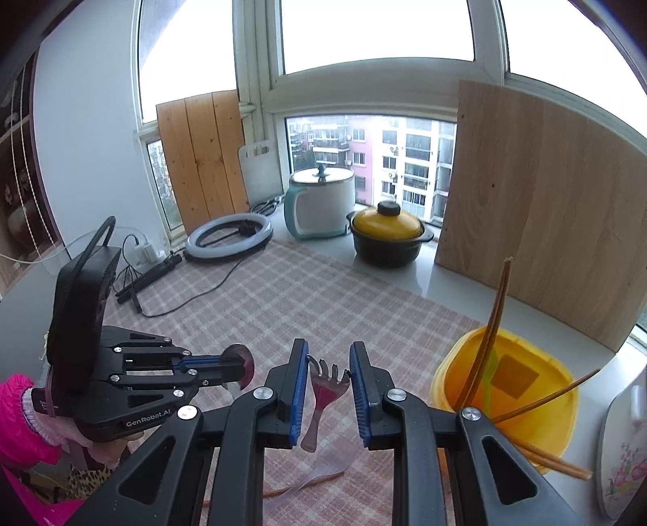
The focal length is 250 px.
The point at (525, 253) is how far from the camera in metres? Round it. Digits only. 0.37
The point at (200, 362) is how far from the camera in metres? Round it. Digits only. 0.17
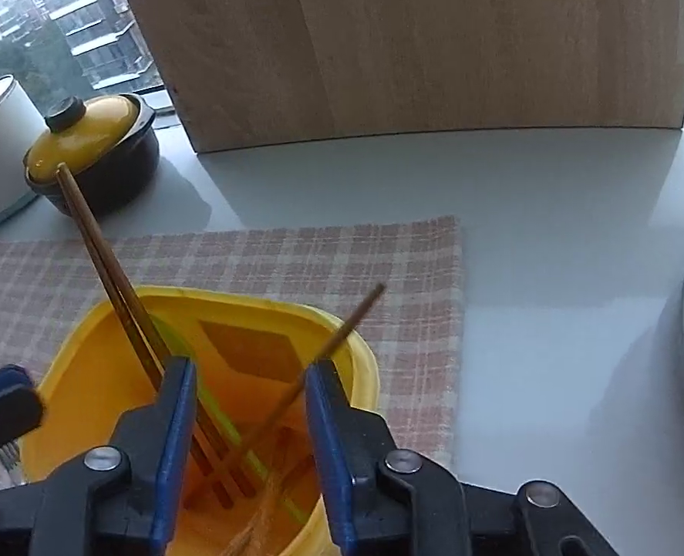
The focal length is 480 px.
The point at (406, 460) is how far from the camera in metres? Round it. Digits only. 0.08
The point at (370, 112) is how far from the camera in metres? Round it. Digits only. 0.44
